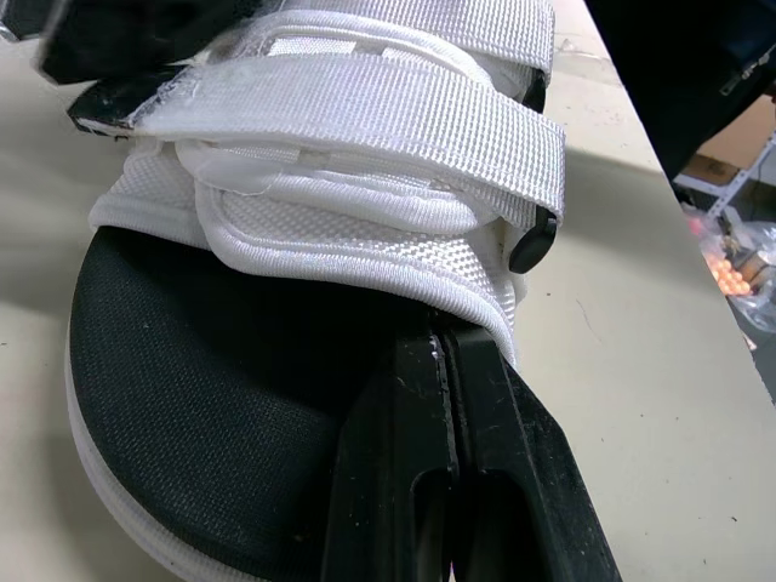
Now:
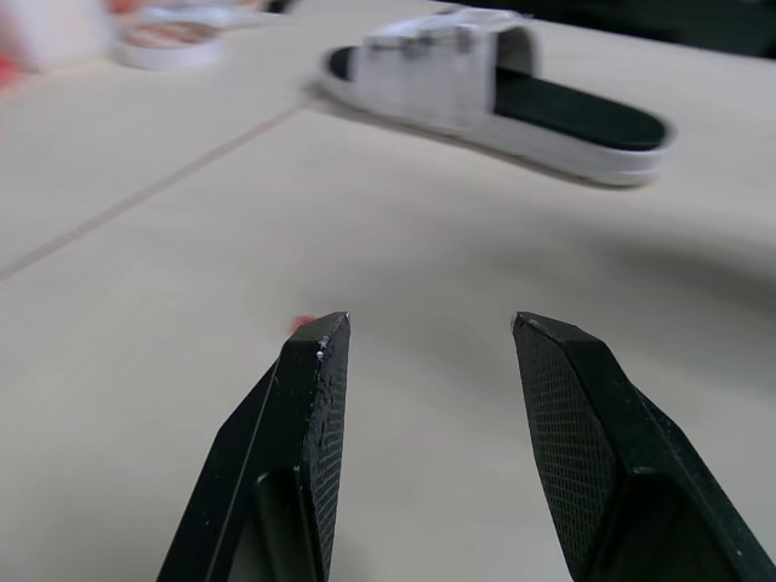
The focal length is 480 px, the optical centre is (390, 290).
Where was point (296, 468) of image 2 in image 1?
on the gripper
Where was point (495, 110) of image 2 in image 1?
out of view
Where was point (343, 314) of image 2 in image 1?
moved
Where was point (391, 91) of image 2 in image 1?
out of view
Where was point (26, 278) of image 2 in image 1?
out of view
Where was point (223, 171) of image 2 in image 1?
out of view
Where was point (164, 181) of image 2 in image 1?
out of view
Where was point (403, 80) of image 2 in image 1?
out of view
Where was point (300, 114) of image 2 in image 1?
out of view
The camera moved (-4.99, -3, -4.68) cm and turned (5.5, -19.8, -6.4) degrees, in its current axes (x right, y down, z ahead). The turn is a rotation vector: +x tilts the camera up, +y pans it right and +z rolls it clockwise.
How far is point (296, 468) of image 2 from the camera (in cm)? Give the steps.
Match in image 1: it moves with the camera, so can't triangulate
Estimated depth ~ 5.7 cm
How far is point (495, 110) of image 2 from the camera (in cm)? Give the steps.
Match in image 1: out of view, so can't triangulate
Estimated depth ~ 30.3 cm
